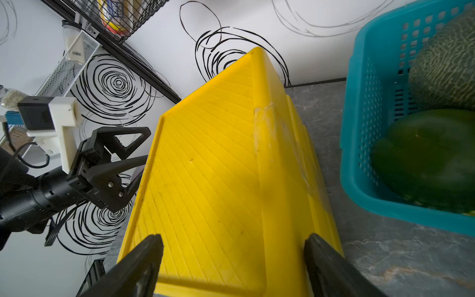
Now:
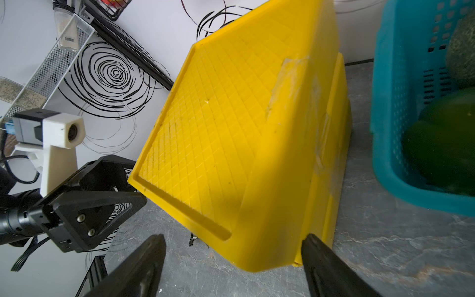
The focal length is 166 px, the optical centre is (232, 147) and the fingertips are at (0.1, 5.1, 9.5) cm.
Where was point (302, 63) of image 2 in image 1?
[269, 108]
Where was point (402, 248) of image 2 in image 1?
[372, 250]
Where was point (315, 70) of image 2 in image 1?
[279, 111]
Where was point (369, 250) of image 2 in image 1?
[345, 252]
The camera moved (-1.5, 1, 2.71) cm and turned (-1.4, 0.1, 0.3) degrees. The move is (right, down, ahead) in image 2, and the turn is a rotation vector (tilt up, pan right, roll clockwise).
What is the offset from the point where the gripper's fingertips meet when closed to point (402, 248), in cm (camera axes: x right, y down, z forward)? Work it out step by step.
Same point in image 1: (372, 250)
Lens distortion: small
With the camera's turn undone = (372, 250) rotated by (1.4, -0.1, -0.3) degrees = (370, 244)
Parallax in x = 370 - 402 = -32 px
Pixels from centre = 370 - 232 = 138 px
Depth = (focal length * move right - pixels from centre * move ahead) / parallax = (166 * (-1.5) - 138 * 2.71) / (-32) = (-249 - 373.98) / (-32) = -622.98 / (-32) = 19.5 cm
Right of the camera: about 20.0 cm
Down from the camera: about 11.0 cm
From the fingertips = (right, down, depth) - fingertips = (20.0, 11.0, 19.5) - (0.1, 5.1, 9.5) = (19.9, 5.9, 10.0) cm
Would the fingertips close on that exact spot? no
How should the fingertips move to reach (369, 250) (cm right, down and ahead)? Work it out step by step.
Same point in image 1: (345, 252)
Lens distortion: small
With the camera's turn undone = (345, 252) rotated by (1.4, -0.1, -0.3) degrees = (343, 246)
Parallax in x = 343 - 369 = -26 px
Pixels from centre = 343 - 232 = 111 px
Depth = (focal length * move right - pixels from centre * move ahead) / parallax = (166 * (-1.5) - 111 * 2.71) / (-26) = (-249 - 300.81) / (-26) = -549.81 / (-26) = 21.1 cm
Right of the camera: about 17.5 cm
Down from the camera: about 12.2 cm
From the fingertips = (right, down, depth) - fingertips = (17.5, 12.2, 21.1) - (0.1, 5.1, 9.5) = (17.4, 7.1, 11.6) cm
Would the fingertips close on that exact spot? no
